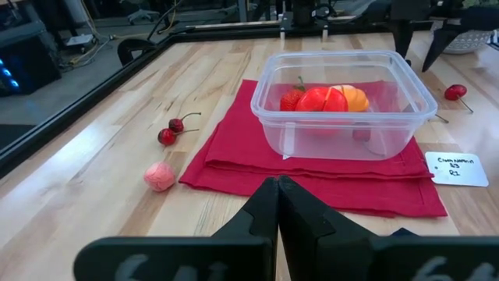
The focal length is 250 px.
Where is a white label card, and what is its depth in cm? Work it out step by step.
Position in the image: (456, 168)
Edge pixels: (428, 167), (483, 170)
Size in pixels = √((483 − 428)² + (170 − 167)²) = 55 px
Actual size ≈ 5.5 cm
Depth = focal length × actual size ÷ size in pixels = 250 × 5.5 ÷ 55 = 25.0 cm
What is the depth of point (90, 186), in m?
0.291
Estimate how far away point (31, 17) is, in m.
3.156
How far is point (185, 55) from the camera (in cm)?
65.2
